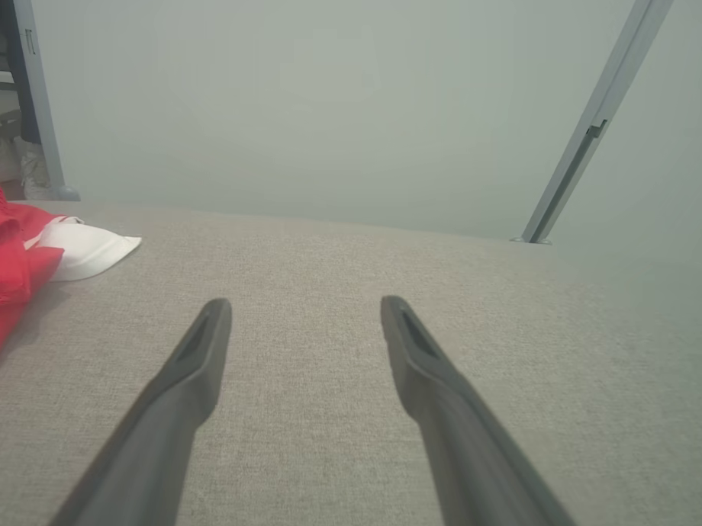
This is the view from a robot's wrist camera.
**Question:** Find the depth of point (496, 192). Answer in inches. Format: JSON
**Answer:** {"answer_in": 32.2}

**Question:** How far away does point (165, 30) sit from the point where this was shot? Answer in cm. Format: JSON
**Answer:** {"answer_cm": 56.1}

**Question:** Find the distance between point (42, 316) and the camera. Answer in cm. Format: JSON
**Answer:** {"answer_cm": 23.2}

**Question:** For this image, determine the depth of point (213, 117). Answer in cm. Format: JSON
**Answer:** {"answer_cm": 64.2}

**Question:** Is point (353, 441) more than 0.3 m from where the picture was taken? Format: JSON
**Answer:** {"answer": false}

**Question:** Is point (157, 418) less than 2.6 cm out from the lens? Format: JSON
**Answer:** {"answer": false}

